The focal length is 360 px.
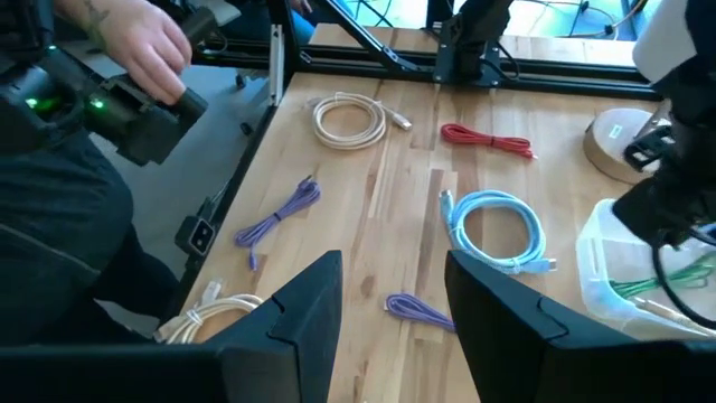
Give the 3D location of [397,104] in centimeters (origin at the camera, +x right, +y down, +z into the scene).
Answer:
(6.4, -19.0, 70.9)

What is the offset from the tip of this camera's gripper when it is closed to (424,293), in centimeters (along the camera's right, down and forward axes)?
(7.1, 10.8, 38.8)

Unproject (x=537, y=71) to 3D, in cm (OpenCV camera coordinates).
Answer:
(34.6, -26.2, 72.3)

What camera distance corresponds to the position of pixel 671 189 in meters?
0.314

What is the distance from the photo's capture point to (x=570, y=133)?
2.101ft

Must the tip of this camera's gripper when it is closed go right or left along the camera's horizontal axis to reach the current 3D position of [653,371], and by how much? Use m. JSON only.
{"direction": "right", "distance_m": 0.021}

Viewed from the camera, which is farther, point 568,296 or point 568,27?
point 568,27

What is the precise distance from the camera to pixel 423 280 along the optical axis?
509 mm

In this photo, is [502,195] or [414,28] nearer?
[502,195]

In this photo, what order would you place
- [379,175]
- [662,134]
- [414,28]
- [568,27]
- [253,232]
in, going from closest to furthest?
[662,134], [253,232], [379,175], [414,28], [568,27]

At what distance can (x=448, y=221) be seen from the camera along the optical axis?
0.542 metres

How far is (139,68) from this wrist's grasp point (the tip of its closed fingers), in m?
0.344

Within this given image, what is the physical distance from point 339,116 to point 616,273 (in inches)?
20.31

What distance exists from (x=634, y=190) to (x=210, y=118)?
2.007 m

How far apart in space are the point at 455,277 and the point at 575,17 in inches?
107.98

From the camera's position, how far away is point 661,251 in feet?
1.660

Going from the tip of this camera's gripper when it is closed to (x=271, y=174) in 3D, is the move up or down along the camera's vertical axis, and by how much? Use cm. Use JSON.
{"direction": "up", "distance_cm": 6.7}

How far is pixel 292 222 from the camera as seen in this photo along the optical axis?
575 mm

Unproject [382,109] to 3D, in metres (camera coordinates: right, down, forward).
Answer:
(0.032, -0.175, 0.684)

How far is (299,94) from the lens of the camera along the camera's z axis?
74.4 cm

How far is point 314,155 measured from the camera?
2.133 feet

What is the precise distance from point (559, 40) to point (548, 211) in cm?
44.7

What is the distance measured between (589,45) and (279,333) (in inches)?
36.49

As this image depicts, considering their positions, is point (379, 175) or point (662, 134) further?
point (379, 175)

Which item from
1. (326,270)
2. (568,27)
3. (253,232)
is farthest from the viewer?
(568,27)

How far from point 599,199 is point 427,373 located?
1.239ft

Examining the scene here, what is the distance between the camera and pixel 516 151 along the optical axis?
62.0cm
